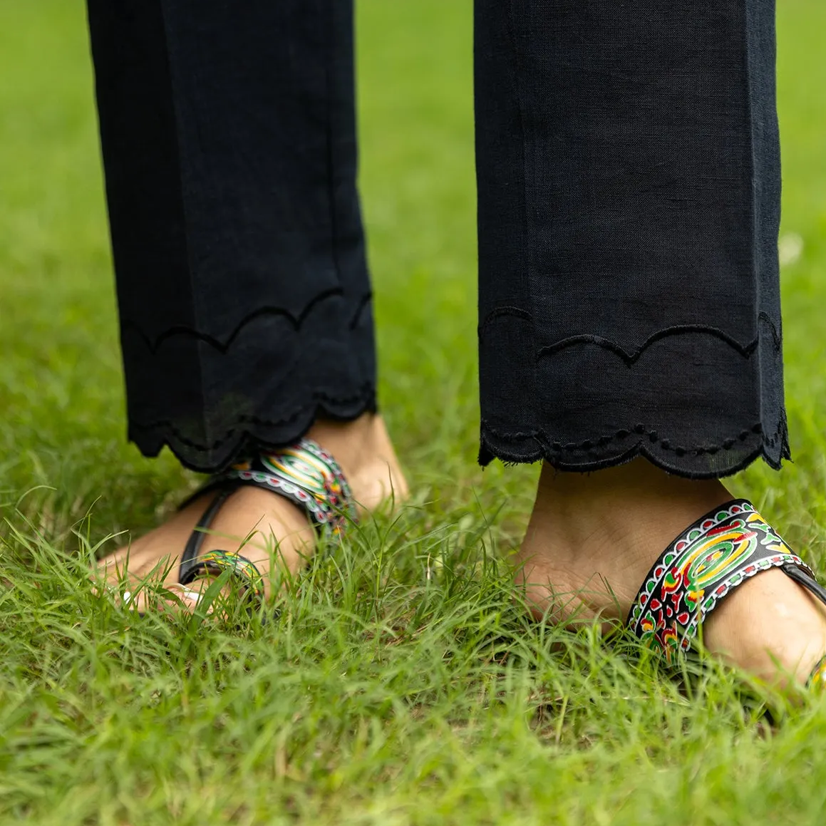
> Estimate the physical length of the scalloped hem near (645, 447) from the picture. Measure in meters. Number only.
0.17
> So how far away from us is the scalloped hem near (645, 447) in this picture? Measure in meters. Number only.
1.21
